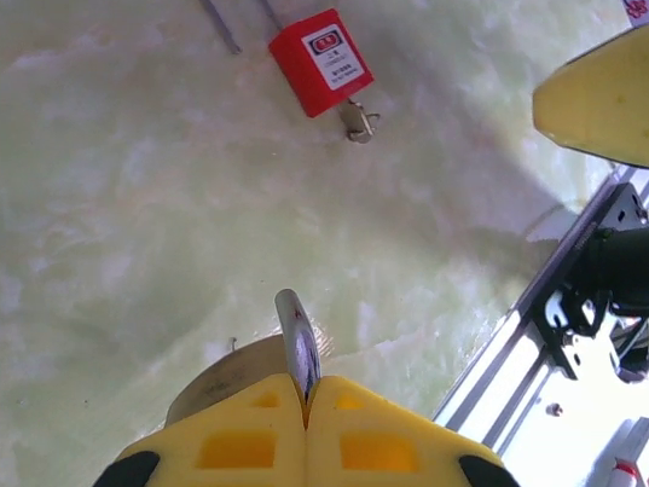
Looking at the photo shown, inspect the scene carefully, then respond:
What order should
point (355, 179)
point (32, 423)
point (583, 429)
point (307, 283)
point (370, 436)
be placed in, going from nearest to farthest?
point (370, 436) < point (32, 423) < point (307, 283) < point (355, 179) < point (583, 429)

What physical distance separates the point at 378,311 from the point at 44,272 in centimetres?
16.7

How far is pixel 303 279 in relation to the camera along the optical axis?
24.2cm

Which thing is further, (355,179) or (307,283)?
(355,179)

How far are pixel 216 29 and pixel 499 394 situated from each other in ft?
0.916

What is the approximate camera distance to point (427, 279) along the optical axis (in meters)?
0.293

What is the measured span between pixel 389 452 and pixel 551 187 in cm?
36.5

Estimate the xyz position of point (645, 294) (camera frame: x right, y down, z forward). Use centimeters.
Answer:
(23.1, 3.6, 35.1)

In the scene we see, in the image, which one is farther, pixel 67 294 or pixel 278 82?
pixel 278 82

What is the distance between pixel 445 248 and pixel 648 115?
0.458 feet

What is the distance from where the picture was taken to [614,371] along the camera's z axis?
1.321 feet

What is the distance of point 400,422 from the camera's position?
74 mm

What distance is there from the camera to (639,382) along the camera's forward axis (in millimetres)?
421

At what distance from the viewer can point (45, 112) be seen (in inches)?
7.14

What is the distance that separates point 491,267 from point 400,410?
270 mm

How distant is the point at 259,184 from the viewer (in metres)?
0.234

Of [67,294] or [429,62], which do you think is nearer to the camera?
[67,294]

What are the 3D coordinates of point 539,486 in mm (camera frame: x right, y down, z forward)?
(144, 162, 329)

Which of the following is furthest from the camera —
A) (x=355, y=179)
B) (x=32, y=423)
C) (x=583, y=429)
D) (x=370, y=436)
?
(x=583, y=429)

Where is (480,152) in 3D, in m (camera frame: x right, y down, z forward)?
(0.110, -0.065, 0.340)

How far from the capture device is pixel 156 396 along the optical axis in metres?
0.194

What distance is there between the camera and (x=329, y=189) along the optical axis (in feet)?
0.848

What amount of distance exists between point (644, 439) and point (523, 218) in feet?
0.664
